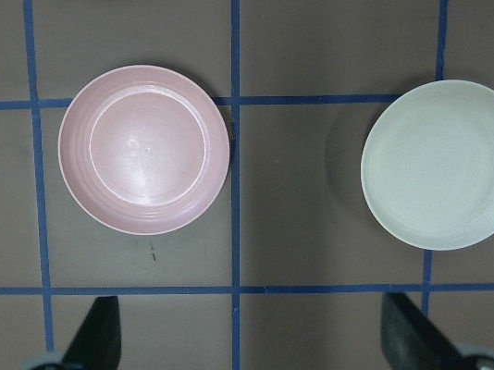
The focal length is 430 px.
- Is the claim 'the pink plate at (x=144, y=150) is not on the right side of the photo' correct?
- yes
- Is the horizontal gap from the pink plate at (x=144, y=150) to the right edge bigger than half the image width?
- yes
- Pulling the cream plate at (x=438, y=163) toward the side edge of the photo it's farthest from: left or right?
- left
